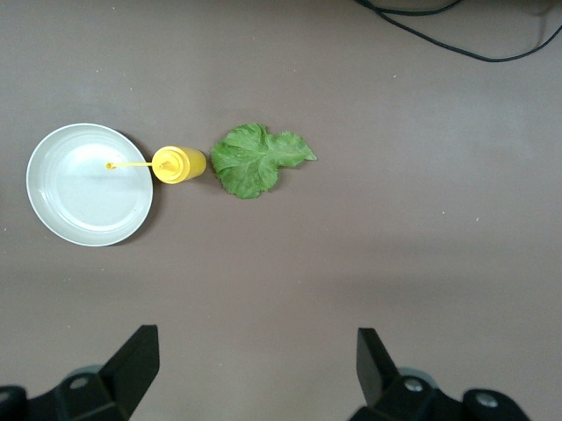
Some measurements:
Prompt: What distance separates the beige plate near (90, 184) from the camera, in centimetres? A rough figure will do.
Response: around 56 centimetres

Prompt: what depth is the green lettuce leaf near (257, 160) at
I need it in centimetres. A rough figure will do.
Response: around 56 centimetres

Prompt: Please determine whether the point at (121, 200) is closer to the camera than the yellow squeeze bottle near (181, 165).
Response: nope

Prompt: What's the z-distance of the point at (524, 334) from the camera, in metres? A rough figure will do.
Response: around 0.64 metres

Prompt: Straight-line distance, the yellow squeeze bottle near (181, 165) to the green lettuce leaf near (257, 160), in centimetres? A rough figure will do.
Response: around 16 centimetres

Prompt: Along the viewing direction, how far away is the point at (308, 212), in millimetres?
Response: around 589 millimetres

